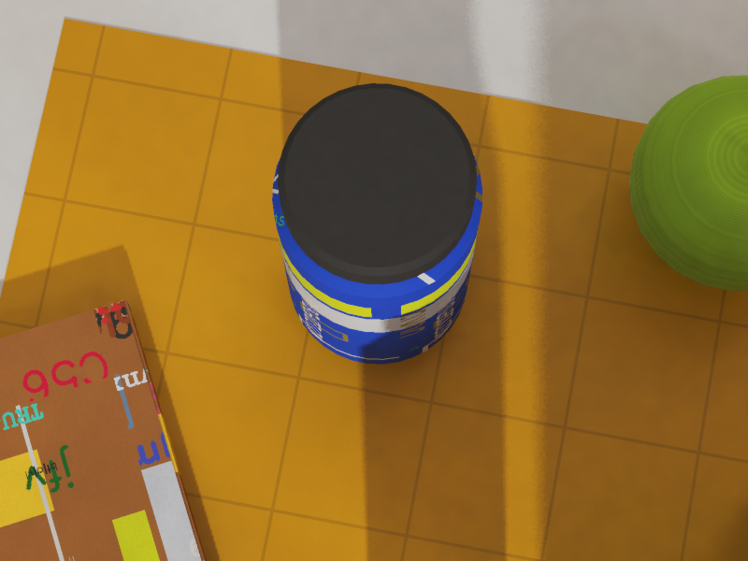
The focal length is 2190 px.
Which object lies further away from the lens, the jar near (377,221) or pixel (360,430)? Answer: pixel (360,430)
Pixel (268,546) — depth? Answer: approximately 718 millimetres
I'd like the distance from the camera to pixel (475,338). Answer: approximately 732 millimetres
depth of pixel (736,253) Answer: approximately 684 millimetres
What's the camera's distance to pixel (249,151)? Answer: approximately 746 millimetres
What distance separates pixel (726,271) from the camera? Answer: approximately 691 millimetres
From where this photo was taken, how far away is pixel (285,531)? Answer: approximately 719 millimetres
